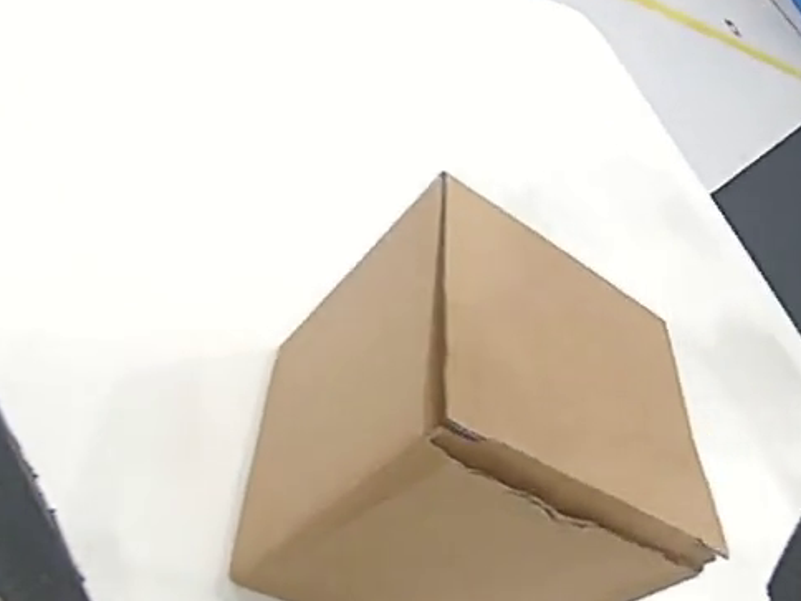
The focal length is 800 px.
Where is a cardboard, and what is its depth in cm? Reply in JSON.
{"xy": [475, 466], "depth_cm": 15.0}
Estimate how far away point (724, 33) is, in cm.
408.1
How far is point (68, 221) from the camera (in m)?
0.219
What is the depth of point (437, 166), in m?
0.352
